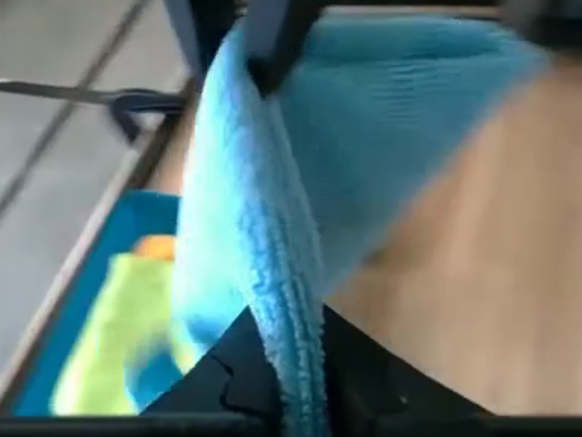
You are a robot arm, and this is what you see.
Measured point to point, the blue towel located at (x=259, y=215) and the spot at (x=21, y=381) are 42.5 centimeters apart.
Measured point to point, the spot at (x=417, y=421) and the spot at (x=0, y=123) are 246.8 centimeters apart.
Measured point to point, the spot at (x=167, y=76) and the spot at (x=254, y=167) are 206.3 centimeters apart.
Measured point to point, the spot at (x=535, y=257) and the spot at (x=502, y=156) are 9.9 centimeters apart.
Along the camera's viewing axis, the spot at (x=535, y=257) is 38.7 centimeters out.
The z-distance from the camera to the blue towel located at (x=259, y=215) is 8.6 centimeters.
